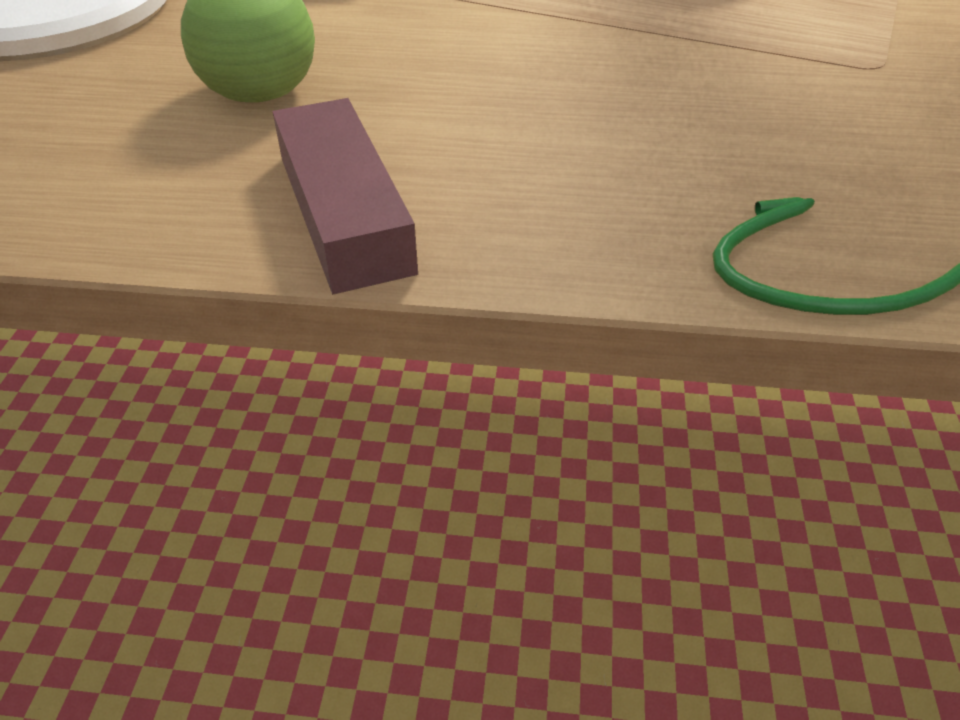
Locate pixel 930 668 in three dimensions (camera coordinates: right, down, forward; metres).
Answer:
(0.472, 0.323, 0.882)

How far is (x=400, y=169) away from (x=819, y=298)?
188mm

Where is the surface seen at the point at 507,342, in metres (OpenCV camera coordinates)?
(0.010, -0.007, 0.322)

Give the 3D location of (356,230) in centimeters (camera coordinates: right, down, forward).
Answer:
(-4.5, -4.7, 30.9)

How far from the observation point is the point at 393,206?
0.32 m

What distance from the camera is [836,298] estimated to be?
30.9cm

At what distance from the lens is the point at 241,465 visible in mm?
1075

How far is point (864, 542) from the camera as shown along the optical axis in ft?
3.25

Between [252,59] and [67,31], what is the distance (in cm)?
14.2

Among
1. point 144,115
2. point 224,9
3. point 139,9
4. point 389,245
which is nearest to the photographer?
point 389,245

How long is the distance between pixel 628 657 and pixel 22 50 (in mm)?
766

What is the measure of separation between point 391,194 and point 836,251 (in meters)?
0.18

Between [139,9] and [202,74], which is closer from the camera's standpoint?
[202,74]

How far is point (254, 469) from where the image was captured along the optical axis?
1070 millimetres

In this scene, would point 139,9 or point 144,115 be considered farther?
point 139,9

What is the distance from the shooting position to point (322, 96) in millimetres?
431

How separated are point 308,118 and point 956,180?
287 millimetres

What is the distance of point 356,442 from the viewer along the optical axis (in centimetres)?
110.1

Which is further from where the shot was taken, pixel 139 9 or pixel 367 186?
pixel 139 9

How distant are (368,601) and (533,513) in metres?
0.22

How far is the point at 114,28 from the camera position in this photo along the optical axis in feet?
1.55

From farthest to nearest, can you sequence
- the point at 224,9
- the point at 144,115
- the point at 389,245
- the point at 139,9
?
the point at 139,9 > the point at 144,115 > the point at 224,9 > the point at 389,245

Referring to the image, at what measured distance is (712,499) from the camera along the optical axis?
1.03m
